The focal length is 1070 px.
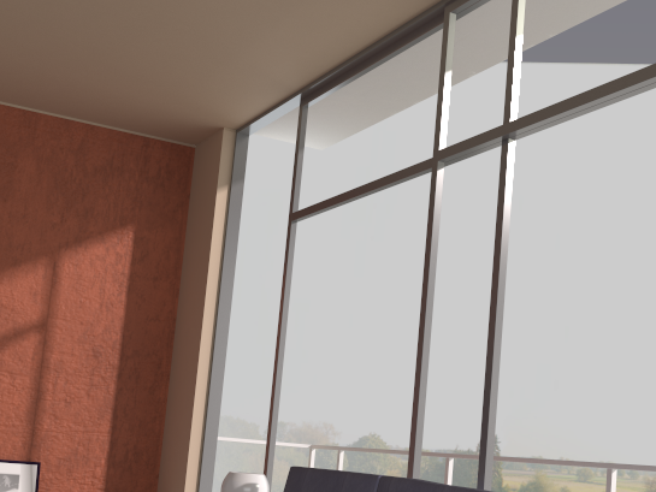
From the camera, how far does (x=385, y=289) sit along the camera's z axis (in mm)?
24319

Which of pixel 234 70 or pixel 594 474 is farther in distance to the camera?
pixel 594 474

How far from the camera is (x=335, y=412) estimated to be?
23989mm

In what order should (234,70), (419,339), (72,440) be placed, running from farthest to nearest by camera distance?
1. (72,440)
2. (234,70)
3. (419,339)

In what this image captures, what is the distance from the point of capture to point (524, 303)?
23.5 metres

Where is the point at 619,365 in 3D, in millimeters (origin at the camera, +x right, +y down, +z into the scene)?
(6332, 2579, 22728)

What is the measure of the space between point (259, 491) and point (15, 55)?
3.10m

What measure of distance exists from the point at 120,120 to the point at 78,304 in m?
1.28

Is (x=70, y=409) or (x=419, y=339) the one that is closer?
(x=419, y=339)

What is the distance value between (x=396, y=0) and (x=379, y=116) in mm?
1725

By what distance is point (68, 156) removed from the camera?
24.5 feet

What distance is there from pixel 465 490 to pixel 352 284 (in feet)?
69.1

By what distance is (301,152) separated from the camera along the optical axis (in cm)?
647

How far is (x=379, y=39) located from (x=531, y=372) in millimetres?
18465

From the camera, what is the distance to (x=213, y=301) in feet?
23.5

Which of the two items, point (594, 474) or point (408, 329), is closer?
point (594, 474)

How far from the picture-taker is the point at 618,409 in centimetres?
2254

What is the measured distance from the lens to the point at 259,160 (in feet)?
84.4

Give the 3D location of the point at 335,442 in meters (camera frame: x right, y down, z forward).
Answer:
(0.16, 4.41, 23.84)

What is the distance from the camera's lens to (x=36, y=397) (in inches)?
281

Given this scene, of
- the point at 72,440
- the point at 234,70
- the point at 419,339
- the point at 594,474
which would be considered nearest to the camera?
the point at 419,339

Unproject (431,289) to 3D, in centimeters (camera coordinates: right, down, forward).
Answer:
(46, 19, 474)

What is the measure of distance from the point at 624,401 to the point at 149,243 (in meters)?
17.1
